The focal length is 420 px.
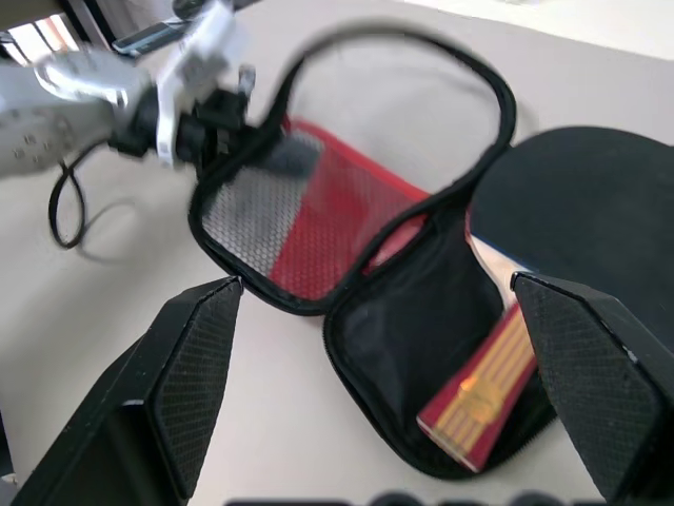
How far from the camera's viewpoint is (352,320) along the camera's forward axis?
0.259 metres

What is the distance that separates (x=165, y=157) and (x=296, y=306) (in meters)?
0.144

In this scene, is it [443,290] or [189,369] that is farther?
[443,290]

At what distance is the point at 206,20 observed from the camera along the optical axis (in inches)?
11.75

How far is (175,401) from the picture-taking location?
6.6 centimetres

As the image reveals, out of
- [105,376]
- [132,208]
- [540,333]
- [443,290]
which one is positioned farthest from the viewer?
[132,208]

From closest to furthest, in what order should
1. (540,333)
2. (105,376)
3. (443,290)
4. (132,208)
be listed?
(105,376) < (540,333) < (443,290) < (132,208)

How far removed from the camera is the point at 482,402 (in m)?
0.204

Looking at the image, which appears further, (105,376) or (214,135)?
(214,135)

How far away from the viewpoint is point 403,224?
0.938 ft

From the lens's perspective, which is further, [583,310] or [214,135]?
[214,135]

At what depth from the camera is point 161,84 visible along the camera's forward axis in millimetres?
282

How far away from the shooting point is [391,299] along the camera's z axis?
25.9cm

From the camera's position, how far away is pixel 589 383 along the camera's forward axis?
76 mm

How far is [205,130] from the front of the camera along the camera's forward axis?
29.9cm

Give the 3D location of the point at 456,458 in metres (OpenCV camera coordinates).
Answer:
(0.060, 0.098, 0.197)

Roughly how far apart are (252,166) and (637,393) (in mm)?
310

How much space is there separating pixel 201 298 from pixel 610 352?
7.3 cm

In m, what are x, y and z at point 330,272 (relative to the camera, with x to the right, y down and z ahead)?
(-0.001, 0.013, 0.281)

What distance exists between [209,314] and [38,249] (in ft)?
1.251

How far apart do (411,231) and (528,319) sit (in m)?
0.184

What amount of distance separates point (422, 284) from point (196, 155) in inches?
7.28

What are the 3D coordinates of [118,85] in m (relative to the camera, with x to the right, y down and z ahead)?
(-0.146, -0.115, 0.283)
